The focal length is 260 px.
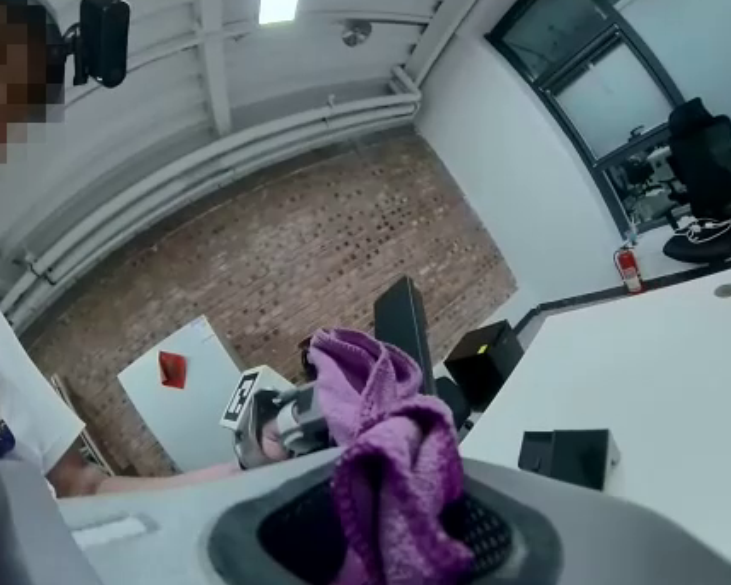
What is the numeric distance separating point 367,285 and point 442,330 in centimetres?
74.3

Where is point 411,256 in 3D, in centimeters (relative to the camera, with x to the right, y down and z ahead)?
(39.0, -31.1, 218.2)

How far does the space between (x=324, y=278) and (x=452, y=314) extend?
1128 millimetres

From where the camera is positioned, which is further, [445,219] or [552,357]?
[445,219]

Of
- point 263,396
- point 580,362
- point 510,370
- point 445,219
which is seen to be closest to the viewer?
point 263,396

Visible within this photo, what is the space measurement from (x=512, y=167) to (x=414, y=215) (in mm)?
956

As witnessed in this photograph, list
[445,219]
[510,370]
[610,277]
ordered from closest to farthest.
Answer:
[510,370]
[610,277]
[445,219]

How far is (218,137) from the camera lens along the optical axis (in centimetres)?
163.0

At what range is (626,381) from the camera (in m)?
0.300

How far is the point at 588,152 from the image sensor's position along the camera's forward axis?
4.971ft

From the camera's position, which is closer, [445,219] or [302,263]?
[302,263]

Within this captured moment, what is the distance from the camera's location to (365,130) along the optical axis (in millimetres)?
2308

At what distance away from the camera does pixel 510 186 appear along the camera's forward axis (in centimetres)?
204.5

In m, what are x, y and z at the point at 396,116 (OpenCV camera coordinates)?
(0.265, -1.719, 2.296)

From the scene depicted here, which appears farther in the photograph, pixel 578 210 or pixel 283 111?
pixel 283 111

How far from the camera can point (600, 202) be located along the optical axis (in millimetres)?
1513

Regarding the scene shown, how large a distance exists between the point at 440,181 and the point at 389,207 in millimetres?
698

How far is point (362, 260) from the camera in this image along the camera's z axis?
2.045 m

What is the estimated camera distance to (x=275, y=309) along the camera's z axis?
69.20 inches

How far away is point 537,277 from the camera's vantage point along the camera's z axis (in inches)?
87.05

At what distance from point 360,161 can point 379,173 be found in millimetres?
202

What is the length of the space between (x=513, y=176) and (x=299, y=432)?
98.39 inches

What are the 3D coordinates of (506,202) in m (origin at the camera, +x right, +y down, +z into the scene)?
(1.284, -0.868, 2.150)
